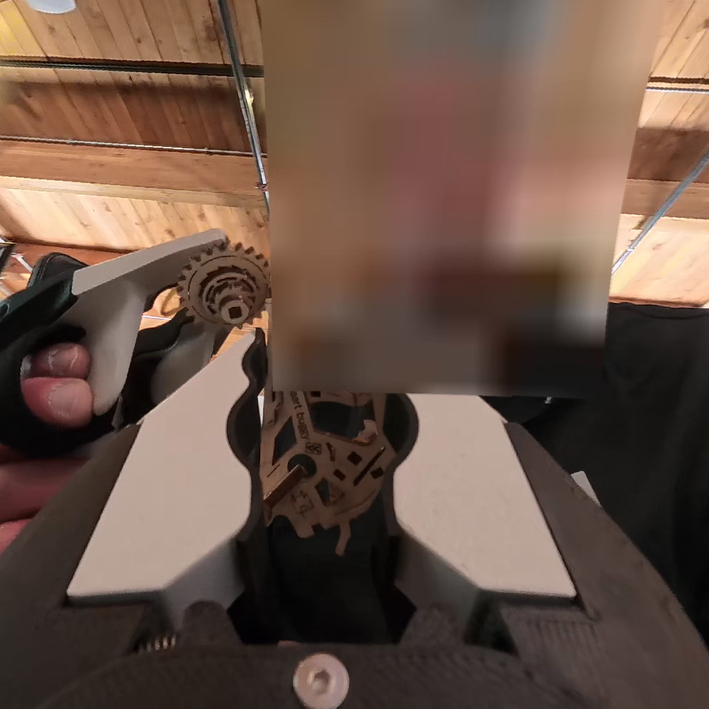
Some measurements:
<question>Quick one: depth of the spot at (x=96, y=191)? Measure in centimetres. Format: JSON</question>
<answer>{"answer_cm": 319}</answer>
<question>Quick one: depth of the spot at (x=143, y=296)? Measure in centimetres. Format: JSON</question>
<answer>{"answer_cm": 16}</answer>
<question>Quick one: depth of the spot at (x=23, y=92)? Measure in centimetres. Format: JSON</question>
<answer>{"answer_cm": 298}</answer>
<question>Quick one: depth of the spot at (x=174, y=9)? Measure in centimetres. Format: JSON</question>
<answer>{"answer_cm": 246}</answer>
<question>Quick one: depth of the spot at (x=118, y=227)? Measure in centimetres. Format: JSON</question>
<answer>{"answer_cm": 403}</answer>
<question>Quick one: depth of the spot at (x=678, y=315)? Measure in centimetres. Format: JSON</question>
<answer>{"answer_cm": 36}</answer>
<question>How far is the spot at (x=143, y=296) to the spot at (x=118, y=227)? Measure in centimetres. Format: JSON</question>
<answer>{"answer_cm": 457}</answer>
